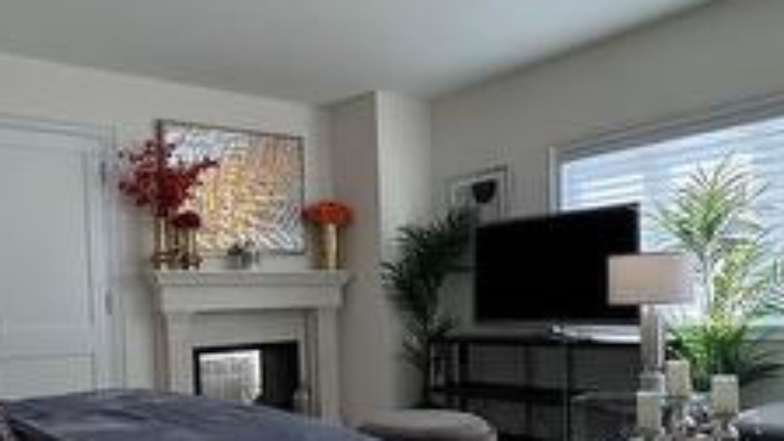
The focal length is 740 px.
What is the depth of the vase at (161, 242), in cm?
474.2
